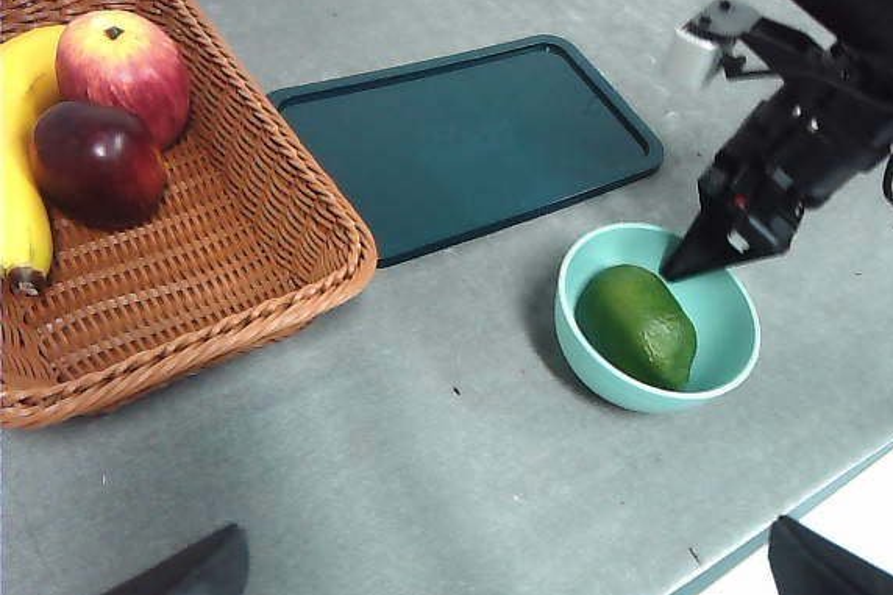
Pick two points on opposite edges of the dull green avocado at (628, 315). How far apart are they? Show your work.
Real size ≈ 8.1 cm
Opposite edges: (592, 279), (689, 376)
Apparent size = sqrt((689 - 592)^2 + (376 - 279)^2) = 137 px
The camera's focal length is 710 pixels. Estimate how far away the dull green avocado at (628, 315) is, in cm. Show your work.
Distance = focal length * real size / apparent size = 710 * 8.1 / 137 = 42.0 cm
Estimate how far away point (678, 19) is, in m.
0.666
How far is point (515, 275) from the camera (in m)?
0.464
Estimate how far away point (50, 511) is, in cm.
33.0
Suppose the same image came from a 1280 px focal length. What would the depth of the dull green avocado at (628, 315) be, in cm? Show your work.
Distance = focal length * real size / apparent size = 1280 * 8.1 / 137 = 75.7 cm
